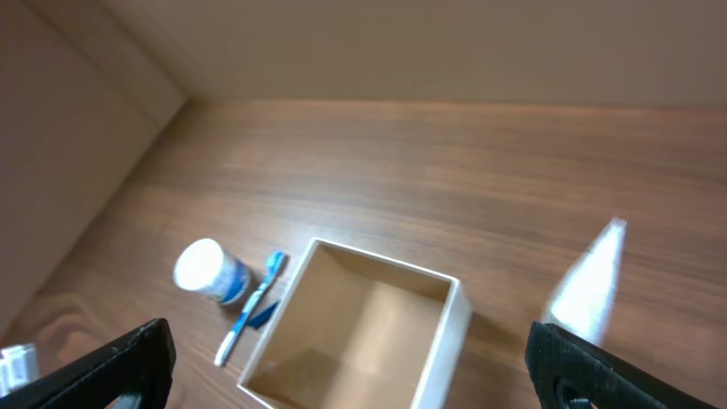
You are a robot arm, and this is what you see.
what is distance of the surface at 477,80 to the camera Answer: 57.6 centimeters
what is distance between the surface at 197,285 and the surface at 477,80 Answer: 52.2 centimeters
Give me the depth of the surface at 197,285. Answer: 52.2 centimeters
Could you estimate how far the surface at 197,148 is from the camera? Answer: 85.5 centimeters
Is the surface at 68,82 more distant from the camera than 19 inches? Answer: Yes
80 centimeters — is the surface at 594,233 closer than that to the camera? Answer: Yes
